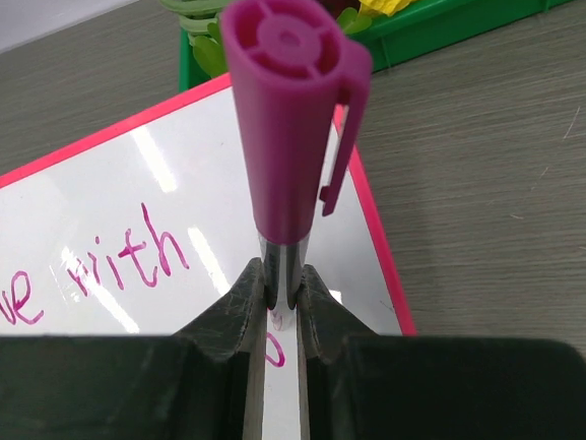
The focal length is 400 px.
### Is the distance from the camera to point (535, 285) smaller than the distance from the camera to point (1, 376)?
nope

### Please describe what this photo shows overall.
Dark gripper jaws hold a magenta marker upright over a whiteboard with a pink border. The board has pink handwriting on it, including the word "with", and it lies on a grey wood-grain surface. At the top is part of a green container with green and yellow items in it.

### How far is the magenta marker at (288, 113) away from point (1, 376) (centimeters)?
3.5 centimetres

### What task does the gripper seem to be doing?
Writing on a whiteboard

